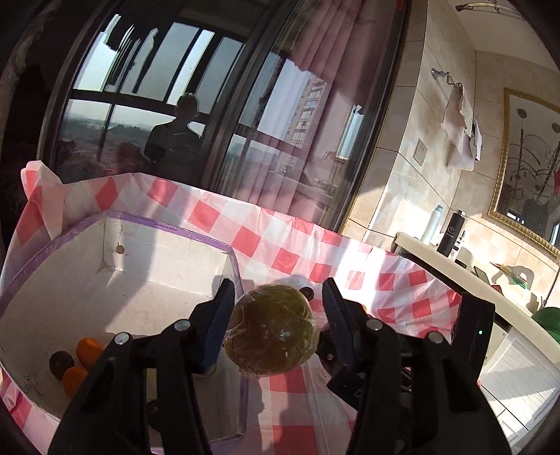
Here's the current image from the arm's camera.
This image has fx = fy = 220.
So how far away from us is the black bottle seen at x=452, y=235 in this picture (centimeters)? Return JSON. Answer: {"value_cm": 66.4}
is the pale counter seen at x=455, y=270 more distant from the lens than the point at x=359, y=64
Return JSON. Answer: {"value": false}
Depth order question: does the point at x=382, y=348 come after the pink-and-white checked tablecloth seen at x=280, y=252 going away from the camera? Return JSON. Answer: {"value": false}
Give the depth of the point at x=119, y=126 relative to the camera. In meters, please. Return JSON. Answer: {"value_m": 0.426}
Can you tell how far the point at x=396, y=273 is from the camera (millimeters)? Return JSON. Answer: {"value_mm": 581}
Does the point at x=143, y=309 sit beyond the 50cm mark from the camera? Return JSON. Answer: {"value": false}
